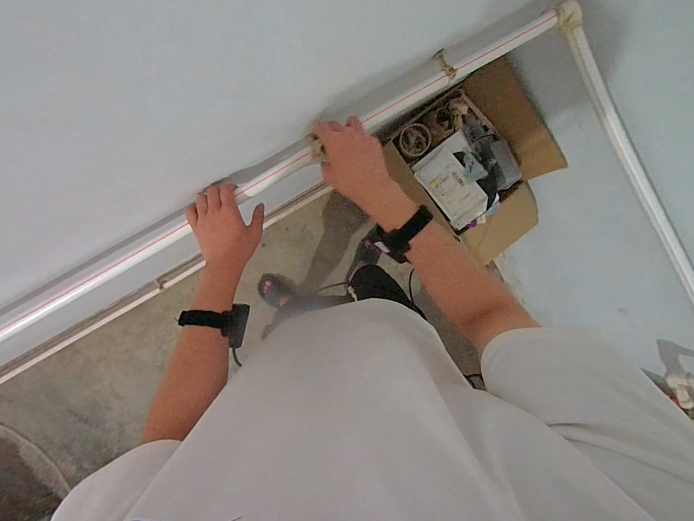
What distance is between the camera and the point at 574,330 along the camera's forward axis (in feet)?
3.46

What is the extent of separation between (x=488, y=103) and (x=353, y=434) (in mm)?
901

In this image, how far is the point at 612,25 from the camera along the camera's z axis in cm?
57.0

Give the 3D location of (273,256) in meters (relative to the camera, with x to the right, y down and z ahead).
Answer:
(-0.349, -0.020, 1.436)

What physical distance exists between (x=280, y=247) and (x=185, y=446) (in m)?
1.18

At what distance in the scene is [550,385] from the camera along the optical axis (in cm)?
25.3

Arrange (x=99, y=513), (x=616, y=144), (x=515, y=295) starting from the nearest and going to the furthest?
(x=99, y=513), (x=616, y=144), (x=515, y=295)

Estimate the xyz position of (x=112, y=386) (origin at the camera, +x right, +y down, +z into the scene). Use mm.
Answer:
(-1059, 570, 1363)

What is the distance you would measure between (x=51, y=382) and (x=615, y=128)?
2166 millimetres

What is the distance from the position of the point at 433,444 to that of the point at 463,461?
27 millimetres

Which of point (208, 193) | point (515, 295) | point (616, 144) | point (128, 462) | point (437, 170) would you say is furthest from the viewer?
point (515, 295)

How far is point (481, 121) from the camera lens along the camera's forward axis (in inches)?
34.21

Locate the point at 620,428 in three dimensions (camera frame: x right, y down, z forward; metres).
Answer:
(0.172, 0.106, 0.190)

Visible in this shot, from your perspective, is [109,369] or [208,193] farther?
[109,369]

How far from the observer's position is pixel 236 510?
0.740ft

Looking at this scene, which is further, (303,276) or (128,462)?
(303,276)

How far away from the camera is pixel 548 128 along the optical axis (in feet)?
2.53

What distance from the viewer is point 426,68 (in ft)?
1.71

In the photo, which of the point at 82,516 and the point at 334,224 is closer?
the point at 82,516

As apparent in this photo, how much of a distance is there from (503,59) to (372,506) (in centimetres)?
94.0

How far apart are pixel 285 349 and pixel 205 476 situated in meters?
0.18

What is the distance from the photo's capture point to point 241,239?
1.595 ft

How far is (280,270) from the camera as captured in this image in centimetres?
144.9
